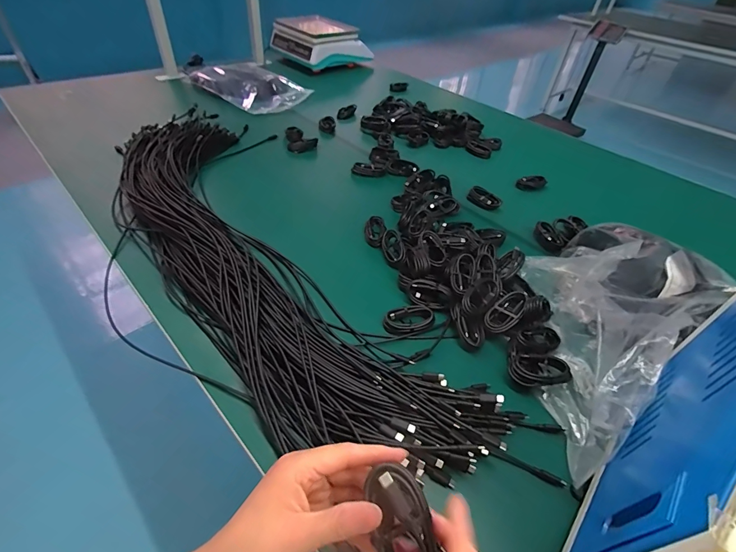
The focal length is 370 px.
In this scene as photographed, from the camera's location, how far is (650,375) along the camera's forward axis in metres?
0.39

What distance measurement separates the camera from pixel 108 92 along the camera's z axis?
790mm

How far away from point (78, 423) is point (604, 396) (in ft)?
4.98

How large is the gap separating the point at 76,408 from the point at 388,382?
51.29 inches

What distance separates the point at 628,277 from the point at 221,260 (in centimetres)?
58.0

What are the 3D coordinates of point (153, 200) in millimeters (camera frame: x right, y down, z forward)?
(-369, -130, 629)

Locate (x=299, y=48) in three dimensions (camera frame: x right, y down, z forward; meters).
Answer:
(-0.239, -0.796, 1.280)

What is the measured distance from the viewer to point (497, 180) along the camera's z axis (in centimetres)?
88.4

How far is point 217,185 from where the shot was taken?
755 mm

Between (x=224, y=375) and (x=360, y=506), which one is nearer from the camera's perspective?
(x=360, y=506)

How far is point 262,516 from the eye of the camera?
9.02 inches

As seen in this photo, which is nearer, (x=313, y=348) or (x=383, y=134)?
(x=313, y=348)

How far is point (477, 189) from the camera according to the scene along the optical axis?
31.23 inches

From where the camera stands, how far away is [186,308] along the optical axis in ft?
1.73

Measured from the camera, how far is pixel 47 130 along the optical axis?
737 millimetres

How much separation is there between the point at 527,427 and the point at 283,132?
865mm

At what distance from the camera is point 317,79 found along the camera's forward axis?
4.266 ft

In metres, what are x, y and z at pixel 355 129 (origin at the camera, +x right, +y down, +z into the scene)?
(-0.034, -0.407, 1.020)

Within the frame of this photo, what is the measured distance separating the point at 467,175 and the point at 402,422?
0.66 meters

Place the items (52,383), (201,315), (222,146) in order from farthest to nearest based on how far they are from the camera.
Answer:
(52,383) → (222,146) → (201,315)

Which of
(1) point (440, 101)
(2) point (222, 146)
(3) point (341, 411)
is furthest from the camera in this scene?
(1) point (440, 101)

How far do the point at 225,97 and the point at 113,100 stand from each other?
0.32 m

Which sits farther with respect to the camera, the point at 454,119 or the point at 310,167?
the point at 454,119
